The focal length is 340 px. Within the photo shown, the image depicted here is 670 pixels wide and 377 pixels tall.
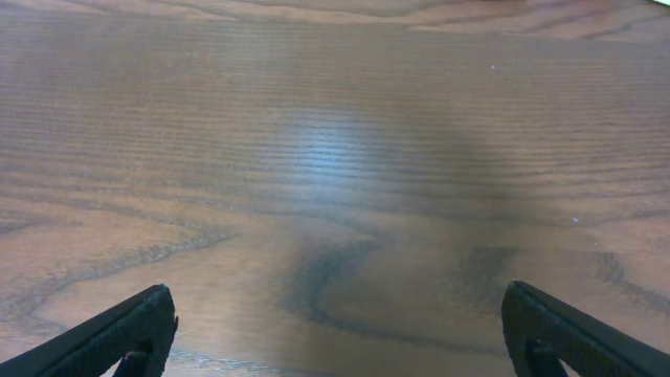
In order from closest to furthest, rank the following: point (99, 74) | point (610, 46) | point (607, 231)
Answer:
point (607, 231)
point (99, 74)
point (610, 46)

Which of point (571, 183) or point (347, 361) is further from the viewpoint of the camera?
point (571, 183)

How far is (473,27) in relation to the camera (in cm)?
27.6

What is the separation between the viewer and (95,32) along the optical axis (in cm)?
26.0

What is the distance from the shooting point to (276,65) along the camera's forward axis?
25.0 cm

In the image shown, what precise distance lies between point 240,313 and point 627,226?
0.228m

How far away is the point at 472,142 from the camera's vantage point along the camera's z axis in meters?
0.224

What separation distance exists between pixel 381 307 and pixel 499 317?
6.2 centimetres

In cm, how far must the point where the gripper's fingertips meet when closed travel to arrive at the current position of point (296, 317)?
8.5

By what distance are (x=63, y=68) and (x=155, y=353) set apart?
249 millimetres

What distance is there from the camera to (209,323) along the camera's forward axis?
0.170 m

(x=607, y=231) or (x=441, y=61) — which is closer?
(x=607, y=231)

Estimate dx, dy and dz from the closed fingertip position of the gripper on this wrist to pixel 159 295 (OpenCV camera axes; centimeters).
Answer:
(-4.6, -0.6, -0.4)

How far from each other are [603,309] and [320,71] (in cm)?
22.4

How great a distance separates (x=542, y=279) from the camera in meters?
0.185

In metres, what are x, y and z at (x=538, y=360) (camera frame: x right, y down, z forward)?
(0.046, 0.039, 0.075)

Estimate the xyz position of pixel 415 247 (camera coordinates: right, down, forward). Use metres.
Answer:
(0.047, 0.034, 0.191)

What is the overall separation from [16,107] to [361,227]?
0.243 metres

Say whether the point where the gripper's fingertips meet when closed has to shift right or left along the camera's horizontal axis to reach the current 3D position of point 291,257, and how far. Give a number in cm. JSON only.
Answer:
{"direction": "left", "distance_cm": 2.2}

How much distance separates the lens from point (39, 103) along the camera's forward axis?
0.228 m

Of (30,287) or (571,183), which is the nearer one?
(30,287)

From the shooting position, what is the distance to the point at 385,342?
0.168 metres

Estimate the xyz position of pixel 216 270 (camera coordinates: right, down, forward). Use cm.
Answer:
(-6.2, 4.5, 18.1)

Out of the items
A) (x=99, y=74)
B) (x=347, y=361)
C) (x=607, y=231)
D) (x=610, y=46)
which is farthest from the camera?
(x=610, y=46)

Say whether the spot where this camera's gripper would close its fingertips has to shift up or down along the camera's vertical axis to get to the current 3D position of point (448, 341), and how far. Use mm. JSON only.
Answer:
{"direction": "down", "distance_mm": 43}

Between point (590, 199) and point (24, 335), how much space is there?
12.58 inches

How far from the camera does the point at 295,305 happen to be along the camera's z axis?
175mm
